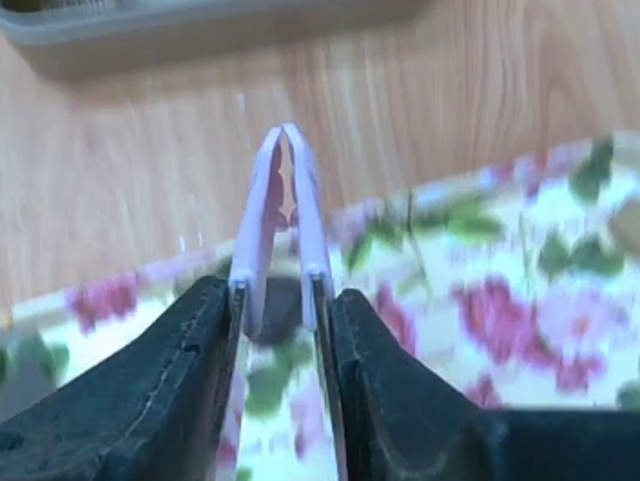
Along the camera's viewing axis, point (147, 320) is 0.313 meters out.
The Euclidean distance from point (78, 102) to point (191, 227) measures 0.073 meters.
From the lens, point (78, 102) is about 0.327 meters away.
In camera coordinates, point (155, 88) has a depth of 0.330 meters.
The photo places point (283, 376) at a depth of 0.311 meters.
From where the picture was taken, point (203, 144) is about 0.328 meters away.
The camera depth at point (358, 48) is 0.339 meters.
